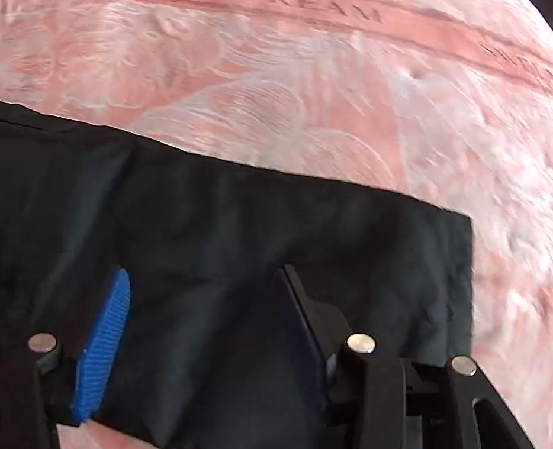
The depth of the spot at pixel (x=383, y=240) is 25 centimetres.
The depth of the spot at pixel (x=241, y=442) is 18 centimetres.
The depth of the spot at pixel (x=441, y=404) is 7 centimetres.
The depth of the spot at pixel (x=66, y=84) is 32 centimetres.
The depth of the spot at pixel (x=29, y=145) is 24 centimetres.
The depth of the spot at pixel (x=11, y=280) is 20 centimetres.
